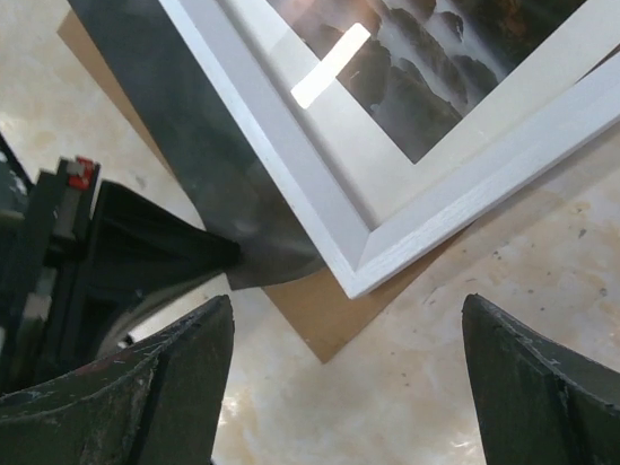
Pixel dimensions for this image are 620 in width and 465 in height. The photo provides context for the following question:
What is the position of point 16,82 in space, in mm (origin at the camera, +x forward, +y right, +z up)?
(397, -223, 114)

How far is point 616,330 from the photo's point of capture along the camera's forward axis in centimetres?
21.4

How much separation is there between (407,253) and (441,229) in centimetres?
2.0

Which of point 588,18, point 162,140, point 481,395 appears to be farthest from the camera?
point 162,140

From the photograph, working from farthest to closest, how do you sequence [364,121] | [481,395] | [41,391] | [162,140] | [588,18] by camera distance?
[162,140], [364,121], [588,18], [481,395], [41,391]

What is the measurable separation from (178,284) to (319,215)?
0.08 metres

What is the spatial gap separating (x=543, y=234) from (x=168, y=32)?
0.862 ft

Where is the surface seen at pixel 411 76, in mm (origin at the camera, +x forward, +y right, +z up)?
(254, 54, 82)

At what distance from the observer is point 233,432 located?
31.1 centimetres

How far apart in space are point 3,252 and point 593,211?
0.25 metres

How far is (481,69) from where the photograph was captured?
0.24 meters

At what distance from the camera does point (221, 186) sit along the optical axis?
0.31 metres

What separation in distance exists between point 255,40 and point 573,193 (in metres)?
0.20

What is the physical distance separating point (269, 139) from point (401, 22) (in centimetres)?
9.4

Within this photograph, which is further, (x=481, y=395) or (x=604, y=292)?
(x=604, y=292)

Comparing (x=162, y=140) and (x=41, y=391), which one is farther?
(x=162, y=140)

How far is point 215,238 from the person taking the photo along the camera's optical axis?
0.897ft

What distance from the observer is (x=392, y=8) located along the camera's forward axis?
25.8 centimetres

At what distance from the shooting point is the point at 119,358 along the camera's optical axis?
10.2cm

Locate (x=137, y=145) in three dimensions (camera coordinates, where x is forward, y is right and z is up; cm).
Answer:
(34.3, -11.5, 5.9)

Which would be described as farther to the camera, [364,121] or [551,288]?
[364,121]

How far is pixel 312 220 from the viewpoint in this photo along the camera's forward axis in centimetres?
25.0

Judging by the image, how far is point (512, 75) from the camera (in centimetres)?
23.1
